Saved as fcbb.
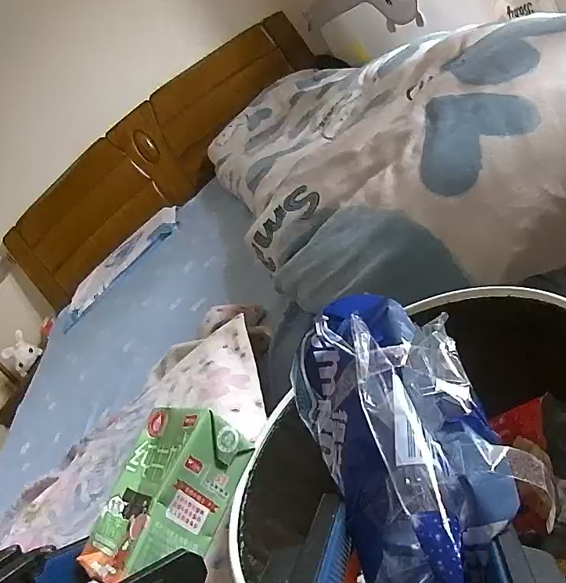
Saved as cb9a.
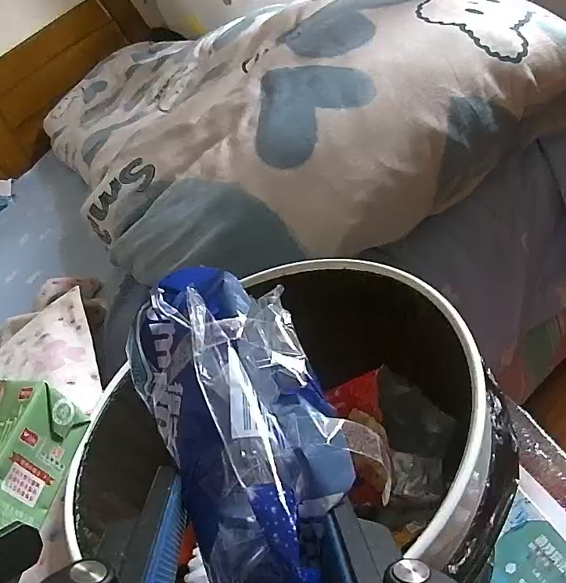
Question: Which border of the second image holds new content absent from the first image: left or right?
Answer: right

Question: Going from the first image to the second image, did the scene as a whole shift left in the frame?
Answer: yes

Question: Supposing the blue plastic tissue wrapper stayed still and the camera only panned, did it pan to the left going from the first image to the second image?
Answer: no

